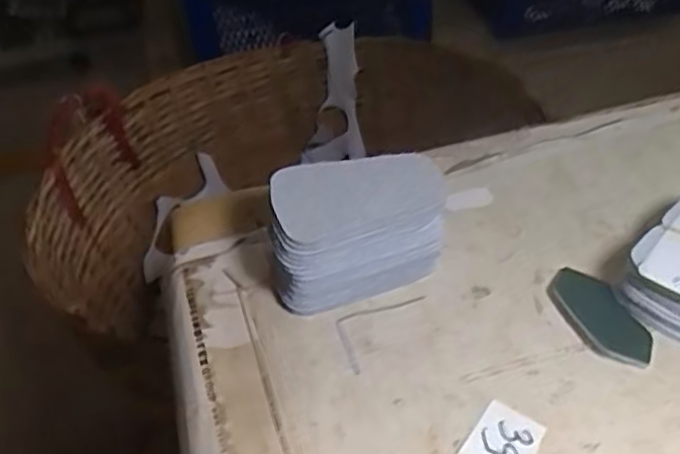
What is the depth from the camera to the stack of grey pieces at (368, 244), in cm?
43.6
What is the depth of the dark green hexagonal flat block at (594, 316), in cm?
40.3
